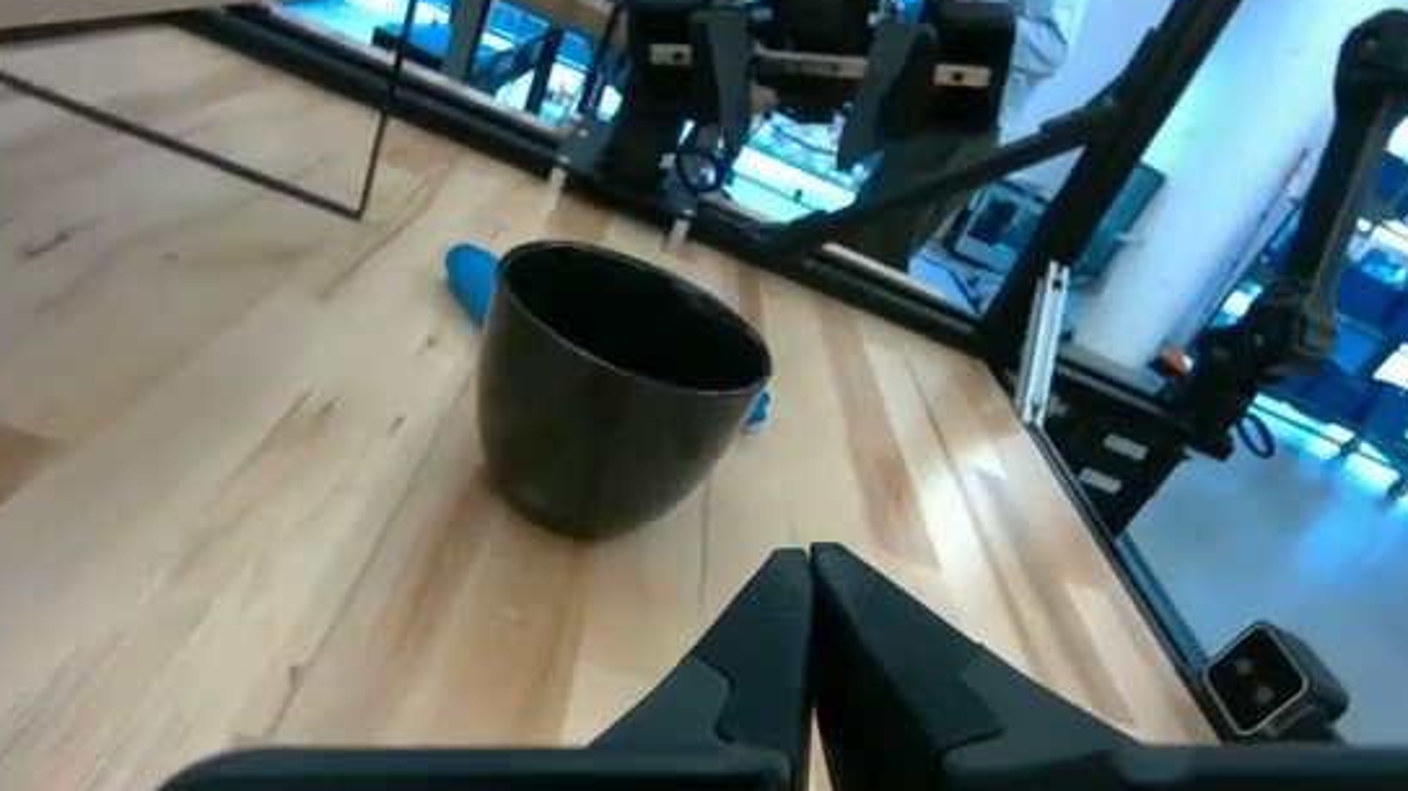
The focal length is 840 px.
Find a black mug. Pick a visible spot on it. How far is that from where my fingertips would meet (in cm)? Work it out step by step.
Where the fingertips would meet: pixel (805, 583), depth ≈ 11.0 cm
Black mug: pixel (623, 374), depth ≈ 27.8 cm
Forward = object depth - fingertip depth = 27.8 - 11.0 = 16.8 cm
Right of the fingertips ≈ -4.4 cm
Down from the fingertips ≈ -3.9 cm
Total distance = √(forward² + right² + down²) = √(16.8² + (-4.4)² + (-3.9)²) = 17.8 cm
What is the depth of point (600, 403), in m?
0.286
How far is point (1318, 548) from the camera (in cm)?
325.1
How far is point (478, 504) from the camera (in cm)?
33.3
